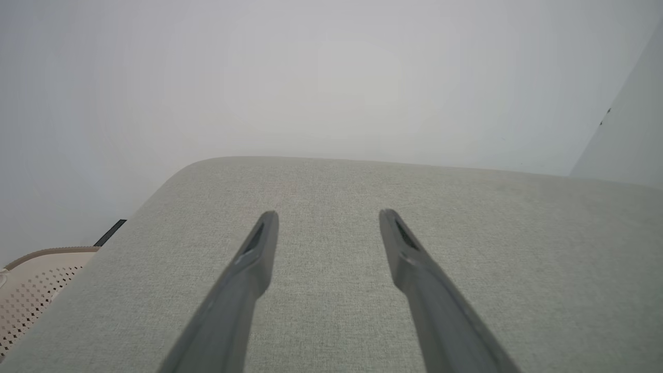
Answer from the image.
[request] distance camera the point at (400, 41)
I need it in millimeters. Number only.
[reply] 508
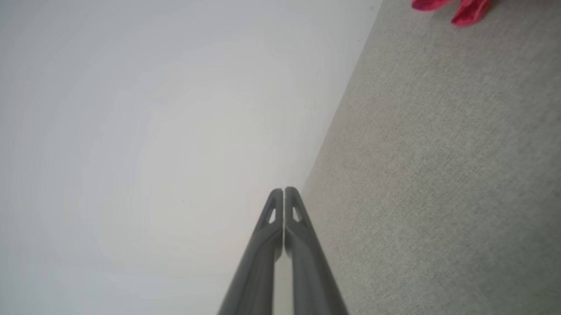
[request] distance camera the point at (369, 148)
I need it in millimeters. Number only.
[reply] 247
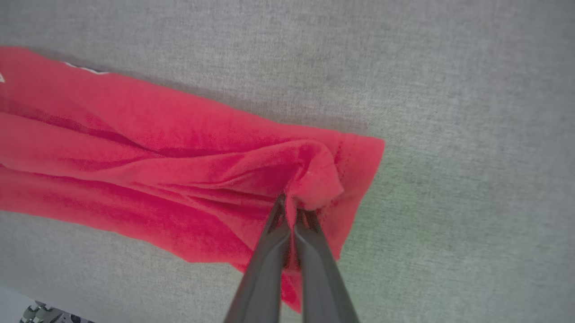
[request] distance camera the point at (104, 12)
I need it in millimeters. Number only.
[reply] 130
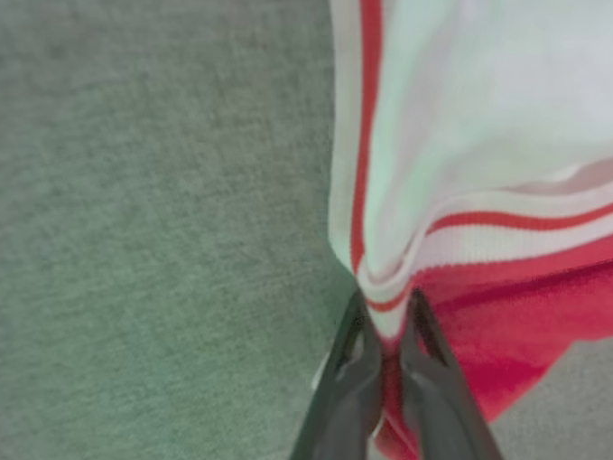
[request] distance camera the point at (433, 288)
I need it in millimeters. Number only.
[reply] 101
